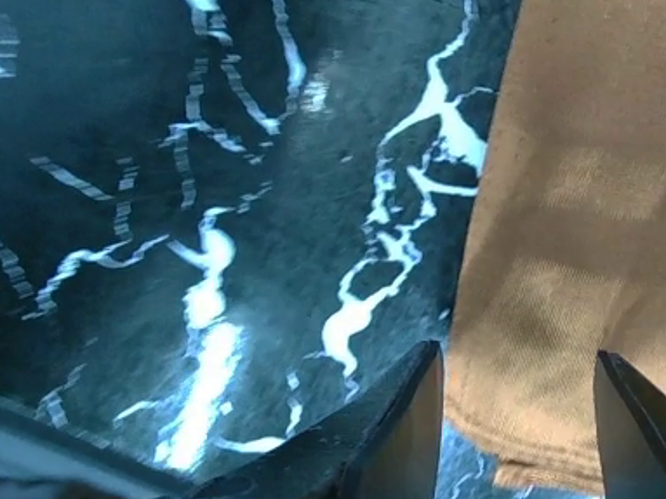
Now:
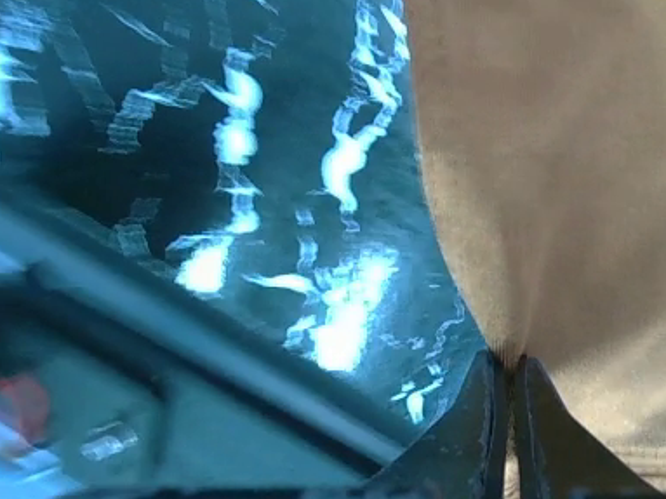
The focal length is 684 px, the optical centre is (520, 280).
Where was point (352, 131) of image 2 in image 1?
[361, 292]
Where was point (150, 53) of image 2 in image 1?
[95, 211]
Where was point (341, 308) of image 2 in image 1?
hidden
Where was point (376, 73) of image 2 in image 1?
[397, 234]
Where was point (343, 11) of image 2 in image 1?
[357, 170]
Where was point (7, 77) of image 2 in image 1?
out of view
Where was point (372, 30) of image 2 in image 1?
[391, 187]
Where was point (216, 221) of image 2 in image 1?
[178, 387]
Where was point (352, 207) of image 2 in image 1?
[351, 368]
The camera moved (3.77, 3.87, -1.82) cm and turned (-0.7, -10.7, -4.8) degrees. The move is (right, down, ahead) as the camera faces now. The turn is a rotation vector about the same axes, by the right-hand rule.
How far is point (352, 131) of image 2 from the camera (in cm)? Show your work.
In image 1: (361, 292)
Lens distortion: small
With the camera's turn undone = (361, 292) rotated by (0.7, 10.7, 4.8) degrees = (491, 276)
Shift in y = 276 - 131 = 145 px
Pixels from centre = 276 - 280 = -4 px
Depth = (focal length × move down - pixels from centre × move ahead) / shift = (684 × 3.87 - (-4) × (-1.82)) / 145 = (2647.08 - 7.28) / 145 = 2639.8 / 145 = 18.2 cm
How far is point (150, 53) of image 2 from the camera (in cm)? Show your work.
In image 1: (95, 211)
Lens distortion: small
With the camera's turn undone = (95, 211) rotated by (0.7, 10.7, 4.8) degrees = (261, 182)
Shift in y = 182 - 53 = 129 px
Pixels from centre = 182 - 280 = -98 px
Depth = (focal length × move down - pixels from centre × move ahead) / shift = (684 × 3.87 - (-98) × (-1.82)) / 129 = (2647.08 - 178.36) / 129 = 2468.72 / 129 = 19.1 cm
